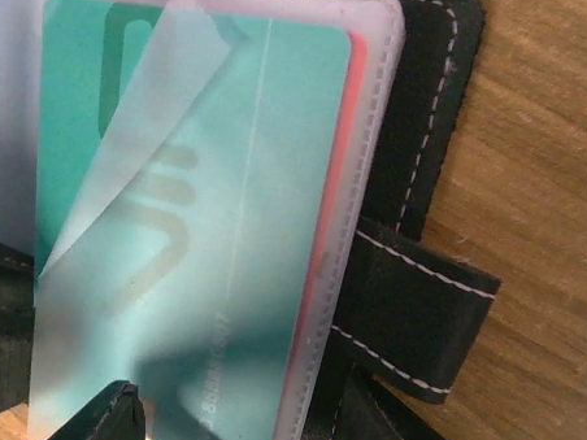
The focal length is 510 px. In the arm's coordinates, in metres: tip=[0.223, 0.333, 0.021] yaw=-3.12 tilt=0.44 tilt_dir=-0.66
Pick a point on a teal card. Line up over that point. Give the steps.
Teal card: at (182, 295)
Where the gripper would land: (243, 407)
Gap right in the picture: about -0.009 m
Gap up in the picture: about 0.023 m
Picture right, in the arm's axes = (cos(yaw), sin(yaw)) = (cos(-3.12), sin(-3.12)) = (-1.000, -0.022)
Picture up, in the arm's axes = (-sin(yaw), cos(yaw)) = (0.022, -1.000)
Move = gap right * picture right + gap up * picture up = -0.009 * (-1.000, -0.022) + 0.023 * (0.022, -1.000) = (0.010, -0.023) m
New position = tip + move = (0.223, 0.333) + (0.010, -0.023) = (0.233, 0.310) m
Distance to move = sqrt(0.010^2 + (-0.023)^2) = 0.025 m
Lined up already (within 0.02 m)? 0.025 >= 0.02, so no
